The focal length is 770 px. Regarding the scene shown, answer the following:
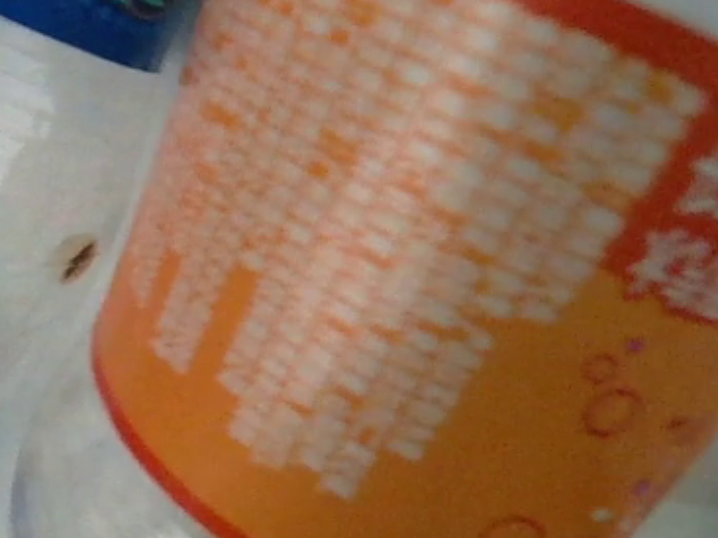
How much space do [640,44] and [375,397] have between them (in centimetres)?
2.7

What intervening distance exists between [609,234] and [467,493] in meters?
0.020

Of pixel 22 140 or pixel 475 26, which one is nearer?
pixel 475 26

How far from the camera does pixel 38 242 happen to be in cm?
8.3

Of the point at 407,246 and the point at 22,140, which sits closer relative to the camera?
the point at 407,246

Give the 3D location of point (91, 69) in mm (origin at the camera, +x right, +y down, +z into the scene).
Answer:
(-28, -20, 79)

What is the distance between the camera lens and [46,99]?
0.251 feet

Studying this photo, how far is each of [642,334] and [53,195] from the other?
0.200 ft

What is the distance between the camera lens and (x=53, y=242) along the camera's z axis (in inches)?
3.35

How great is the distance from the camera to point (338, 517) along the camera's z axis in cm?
5.6

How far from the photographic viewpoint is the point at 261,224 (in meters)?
0.056

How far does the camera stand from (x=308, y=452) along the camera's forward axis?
2.18 inches

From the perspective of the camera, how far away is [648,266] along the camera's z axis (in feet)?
0.166

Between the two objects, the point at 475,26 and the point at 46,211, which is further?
the point at 46,211

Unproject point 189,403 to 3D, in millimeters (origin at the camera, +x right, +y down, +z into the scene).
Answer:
(-13, 10, 59)

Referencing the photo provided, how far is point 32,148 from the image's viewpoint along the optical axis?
78 mm

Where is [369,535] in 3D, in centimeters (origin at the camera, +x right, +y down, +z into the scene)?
(0.1, 2.0, 5.6)

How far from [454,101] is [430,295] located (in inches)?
0.48

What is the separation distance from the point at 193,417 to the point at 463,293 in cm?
2.3

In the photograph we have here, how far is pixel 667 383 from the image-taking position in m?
0.055
